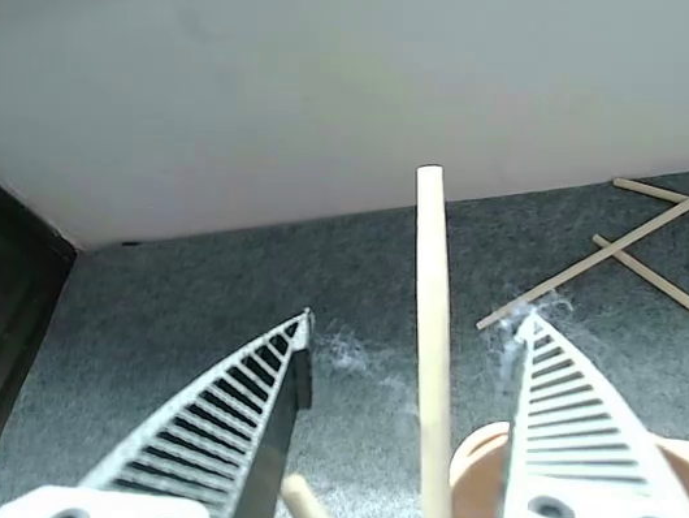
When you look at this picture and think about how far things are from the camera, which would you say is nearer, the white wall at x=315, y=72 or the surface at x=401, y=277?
white wall at x=315, y=72
